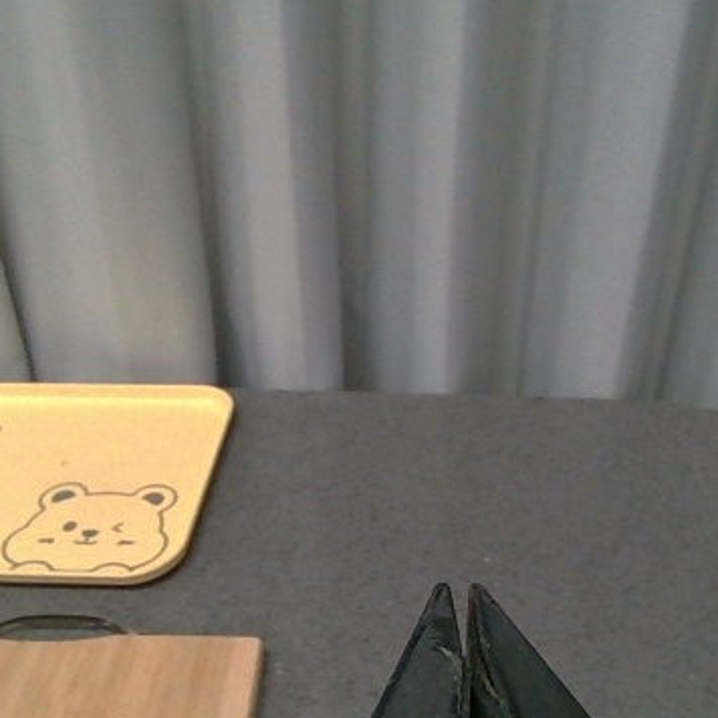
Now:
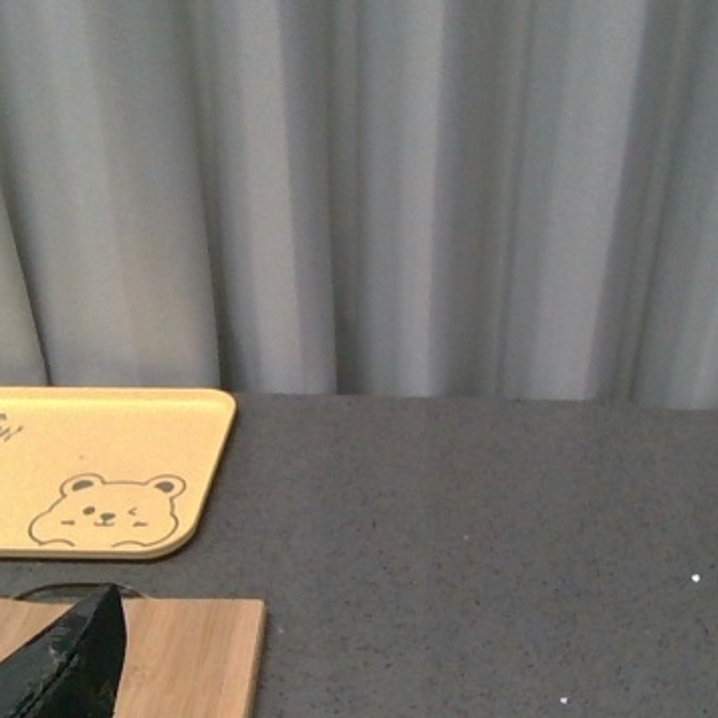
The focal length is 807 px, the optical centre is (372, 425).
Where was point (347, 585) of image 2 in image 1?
[354, 617]
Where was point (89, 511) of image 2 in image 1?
[70, 527]
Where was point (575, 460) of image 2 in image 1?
[605, 469]
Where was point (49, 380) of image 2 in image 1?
[31, 374]
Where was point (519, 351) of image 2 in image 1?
[542, 345]
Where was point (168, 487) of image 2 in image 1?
[157, 498]
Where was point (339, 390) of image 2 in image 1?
[346, 385]
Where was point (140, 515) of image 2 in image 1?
[125, 532]
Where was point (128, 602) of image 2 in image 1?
[108, 638]
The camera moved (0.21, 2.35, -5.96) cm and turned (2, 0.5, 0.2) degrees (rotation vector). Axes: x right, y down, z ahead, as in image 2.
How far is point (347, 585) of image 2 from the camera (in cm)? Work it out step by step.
Same point in image 1: (354, 617)
Lens distortion: small
Corrected for the turn = (354, 617) rotated by (-2, -0.5, -0.2) degrees = (347, 647)
Shift in y = 647 - 585 = 62 px
Pixels from centre = 647 - 425 = 222 px
Depth = (focal length * move down - pixels from centre * move ahead) / shift = (807 * 2.35 - 222 * (-5.96)) / 62 = (1896.45 - (-1323.12)) / 62 = 3219.57 / 62 = 51.9 cm
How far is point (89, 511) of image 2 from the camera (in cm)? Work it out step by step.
Same point in image 1: (70, 527)
Lens distortion: small
Corrected for the turn = (70, 527) rotated by (-2, -0.5, -0.2) degrees = (61, 557)
Shift in y = 557 - 511 = 46 px
Pixels from centre = 557 - 425 = 132 px
Depth = (focal length * move down - pixels from centre * move ahead) / shift = (807 * 2.35 - 132 * (-5.96)) / 46 = (1896.45 - (-786.72)) / 46 = 2683.17 / 46 = 58.3 cm
